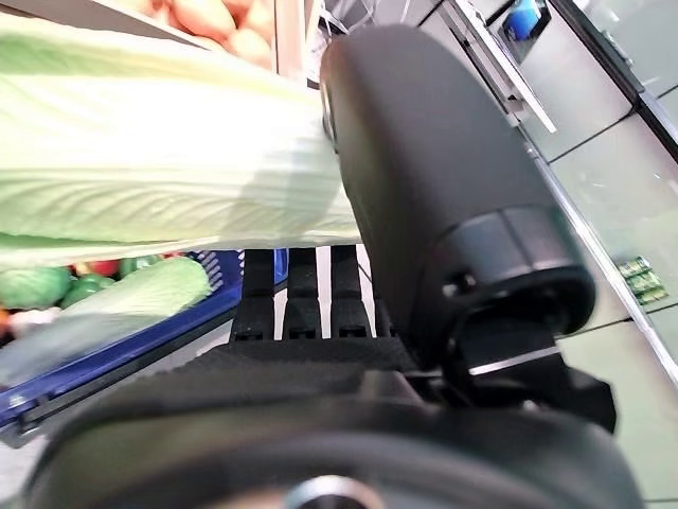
[request] i need the depth for the spot at 143,314
[reply] 0.477 meters
[request] Depth estimate for the spot at 126,302, please.
[reply] 0.471 meters
[request] If I'm looking through this camera, how far away is the spot at 246,47?
[reply] 0.454 meters
[request] How far does the spot at 290,59 lie from the point of view of this shot?
[reply] 0.505 meters
[request] Can you estimate how far the spot at 126,302 is from the spot at 143,314?
[reply] 0.029 meters
